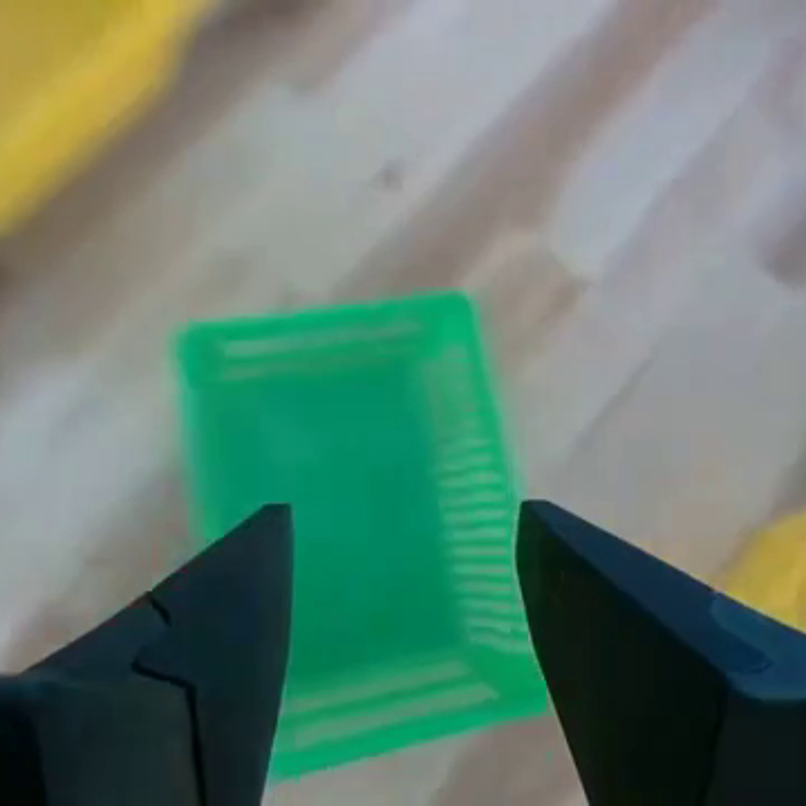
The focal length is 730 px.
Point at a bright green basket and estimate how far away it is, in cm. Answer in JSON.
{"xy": [357, 484], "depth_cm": 31.0}
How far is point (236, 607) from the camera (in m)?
0.072
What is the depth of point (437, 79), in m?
0.350
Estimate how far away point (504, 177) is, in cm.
34.8
